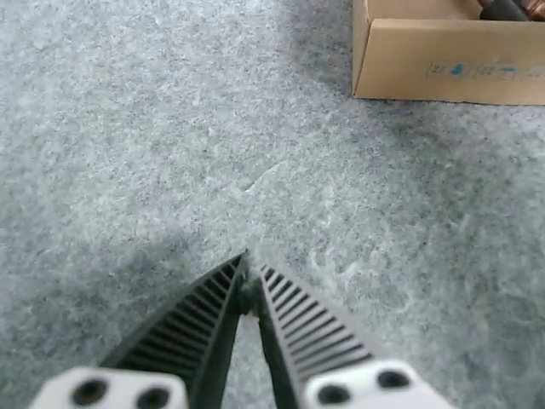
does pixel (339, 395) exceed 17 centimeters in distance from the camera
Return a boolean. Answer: false
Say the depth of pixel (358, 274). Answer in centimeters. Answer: 17.5 centimeters
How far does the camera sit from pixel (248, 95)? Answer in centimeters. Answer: 21.8 centimeters
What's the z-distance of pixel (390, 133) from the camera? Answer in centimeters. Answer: 20.3 centimeters
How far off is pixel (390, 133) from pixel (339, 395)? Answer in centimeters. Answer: 15.9 centimeters
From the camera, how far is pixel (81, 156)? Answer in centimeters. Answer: 20.9 centimeters
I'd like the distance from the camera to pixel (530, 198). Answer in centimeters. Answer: 18.4 centimeters
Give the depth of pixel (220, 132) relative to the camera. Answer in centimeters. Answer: 21.0 centimeters
